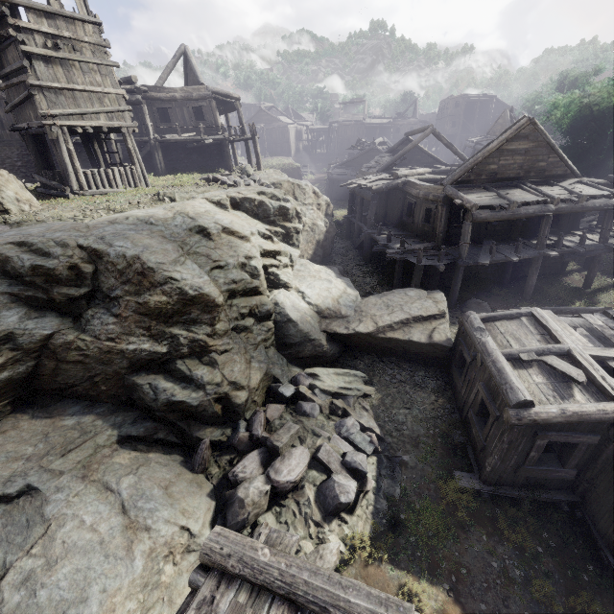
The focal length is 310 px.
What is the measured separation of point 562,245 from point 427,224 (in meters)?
7.42

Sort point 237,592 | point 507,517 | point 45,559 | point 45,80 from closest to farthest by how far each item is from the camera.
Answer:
point 237,592 < point 45,559 < point 507,517 < point 45,80

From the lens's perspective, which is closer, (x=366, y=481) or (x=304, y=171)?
(x=366, y=481)

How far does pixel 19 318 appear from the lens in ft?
24.0

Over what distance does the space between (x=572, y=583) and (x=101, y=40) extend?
77.8 ft

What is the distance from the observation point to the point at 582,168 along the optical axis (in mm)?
25406

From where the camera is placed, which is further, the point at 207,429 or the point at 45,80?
the point at 45,80

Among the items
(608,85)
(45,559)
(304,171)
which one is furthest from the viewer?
(304,171)

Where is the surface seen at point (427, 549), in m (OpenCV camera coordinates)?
(2.88, 5.80, 7.35)

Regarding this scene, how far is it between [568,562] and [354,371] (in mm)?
7281

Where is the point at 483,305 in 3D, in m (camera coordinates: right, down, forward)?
(9.22, -0.08, 16.08)

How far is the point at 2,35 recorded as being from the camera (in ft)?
36.3

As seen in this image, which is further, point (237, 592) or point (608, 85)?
point (608, 85)

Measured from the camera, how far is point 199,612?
10.8 feet

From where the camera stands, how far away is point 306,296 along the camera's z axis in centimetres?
1380

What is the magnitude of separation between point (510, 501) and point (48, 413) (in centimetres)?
1265

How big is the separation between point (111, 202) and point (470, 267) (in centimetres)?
1865

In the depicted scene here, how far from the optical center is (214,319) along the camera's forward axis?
916 centimetres

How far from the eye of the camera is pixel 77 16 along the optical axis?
12273 mm

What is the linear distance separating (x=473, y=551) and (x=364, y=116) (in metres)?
63.6

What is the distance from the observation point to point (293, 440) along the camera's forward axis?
8.72 metres

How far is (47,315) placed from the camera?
780 centimetres

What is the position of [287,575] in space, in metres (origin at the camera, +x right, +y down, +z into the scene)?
(-0.21, 2.89, 3.30)
